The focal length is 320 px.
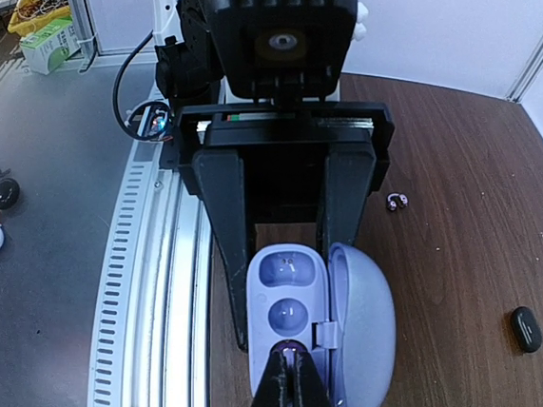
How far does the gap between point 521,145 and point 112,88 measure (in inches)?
31.77

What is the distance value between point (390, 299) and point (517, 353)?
402 millimetres

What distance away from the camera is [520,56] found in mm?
556

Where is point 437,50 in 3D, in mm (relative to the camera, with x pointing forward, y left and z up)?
(574, -355, 327)

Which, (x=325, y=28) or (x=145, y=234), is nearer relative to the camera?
(x=325, y=28)

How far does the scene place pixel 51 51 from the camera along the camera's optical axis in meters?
0.50

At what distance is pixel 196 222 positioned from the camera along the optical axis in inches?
15.03

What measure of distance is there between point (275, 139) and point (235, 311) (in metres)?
0.07

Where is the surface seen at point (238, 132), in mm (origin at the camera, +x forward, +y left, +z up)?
(131, 14, 29)

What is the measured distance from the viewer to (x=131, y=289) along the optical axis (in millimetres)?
330

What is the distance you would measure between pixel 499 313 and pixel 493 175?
9.76 inches

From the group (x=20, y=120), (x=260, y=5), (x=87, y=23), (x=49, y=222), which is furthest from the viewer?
(x=87, y=23)

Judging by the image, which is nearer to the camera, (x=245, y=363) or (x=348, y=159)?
(x=348, y=159)

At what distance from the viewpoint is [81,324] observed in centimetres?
30.0

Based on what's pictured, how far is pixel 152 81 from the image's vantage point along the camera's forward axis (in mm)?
520

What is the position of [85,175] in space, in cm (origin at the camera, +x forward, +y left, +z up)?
(40.3, 26.3, 3.8)

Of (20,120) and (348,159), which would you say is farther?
(20,120)

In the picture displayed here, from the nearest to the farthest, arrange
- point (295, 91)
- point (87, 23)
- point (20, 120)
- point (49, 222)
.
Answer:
1. point (295, 91)
2. point (49, 222)
3. point (20, 120)
4. point (87, 23)

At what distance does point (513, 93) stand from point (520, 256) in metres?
0.51

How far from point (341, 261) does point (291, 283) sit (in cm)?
1.9

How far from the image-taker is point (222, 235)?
0.389 ft

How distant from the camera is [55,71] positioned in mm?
527

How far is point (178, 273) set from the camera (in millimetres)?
346
